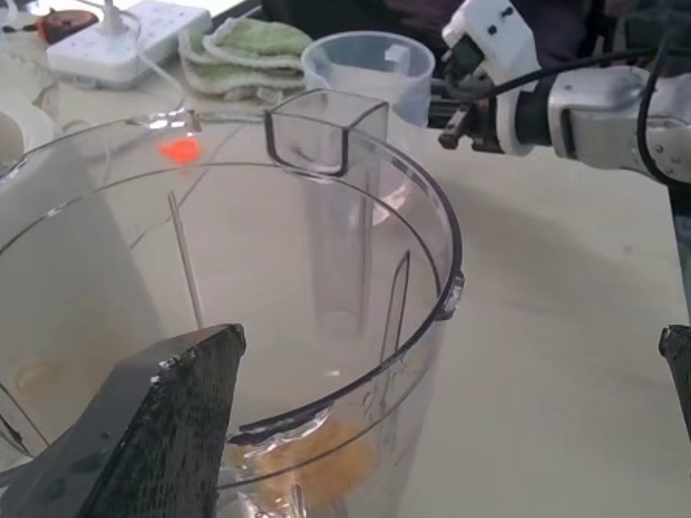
nearer the camera, pixel x=194, y=384 or pixel x=427, y=189	pixel x=194, y=384
pixel x=339, y=184 camera depth (inches)	8
which farther pixel x=31, y=28 vs pixel x=95, y=190	pixel x=31, y=28
depth to pixel x=198, y=354 (inches)	3
